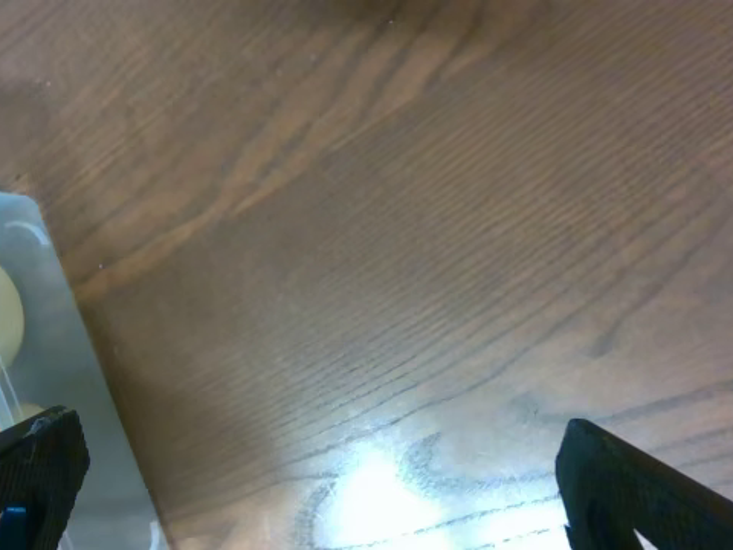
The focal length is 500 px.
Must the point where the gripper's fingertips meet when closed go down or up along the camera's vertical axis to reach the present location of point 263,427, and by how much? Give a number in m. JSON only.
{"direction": "down", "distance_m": 0.068}

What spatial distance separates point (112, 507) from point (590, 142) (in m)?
0.37

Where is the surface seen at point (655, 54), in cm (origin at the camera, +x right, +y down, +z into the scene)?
(15.0, -11.5, 27.3)

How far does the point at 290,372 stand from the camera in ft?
1.05

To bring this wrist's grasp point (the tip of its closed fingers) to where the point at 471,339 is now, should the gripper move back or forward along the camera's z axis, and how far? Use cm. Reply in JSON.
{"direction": "forward", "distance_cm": 20.8}

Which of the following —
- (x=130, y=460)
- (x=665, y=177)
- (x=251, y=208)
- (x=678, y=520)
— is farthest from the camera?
(x=130, y=460)

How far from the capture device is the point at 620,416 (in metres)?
0.29

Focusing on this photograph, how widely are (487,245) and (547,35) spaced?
0.12m

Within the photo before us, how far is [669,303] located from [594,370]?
0.05 m

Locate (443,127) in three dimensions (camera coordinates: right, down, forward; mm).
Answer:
(44, -85, 292)

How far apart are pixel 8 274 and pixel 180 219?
4.49 inches

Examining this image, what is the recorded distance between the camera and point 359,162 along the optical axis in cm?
30.1

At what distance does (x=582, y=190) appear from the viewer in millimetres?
285

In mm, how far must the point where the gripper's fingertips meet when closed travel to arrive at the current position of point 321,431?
238

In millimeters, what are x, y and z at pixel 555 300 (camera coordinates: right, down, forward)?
(106, 14, 293)

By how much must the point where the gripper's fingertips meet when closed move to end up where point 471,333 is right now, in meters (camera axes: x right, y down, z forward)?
(0.071, 0.000, 0.207)

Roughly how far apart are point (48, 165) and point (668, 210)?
0.39m

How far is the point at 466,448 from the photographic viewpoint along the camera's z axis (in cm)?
30.9

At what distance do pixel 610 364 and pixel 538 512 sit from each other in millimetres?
99

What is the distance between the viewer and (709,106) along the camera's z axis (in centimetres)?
27.3

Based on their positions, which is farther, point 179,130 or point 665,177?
point 179,130

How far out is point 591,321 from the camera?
29.2 centimetres

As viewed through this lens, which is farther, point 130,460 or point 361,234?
point 130,460

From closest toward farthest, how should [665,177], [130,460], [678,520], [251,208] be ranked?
[678,520] → [665,177] → [251,208] → [130,460]

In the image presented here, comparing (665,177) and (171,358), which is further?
(171,358)

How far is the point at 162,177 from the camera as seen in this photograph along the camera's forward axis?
1.049ft

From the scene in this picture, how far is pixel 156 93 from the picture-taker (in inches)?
12.38
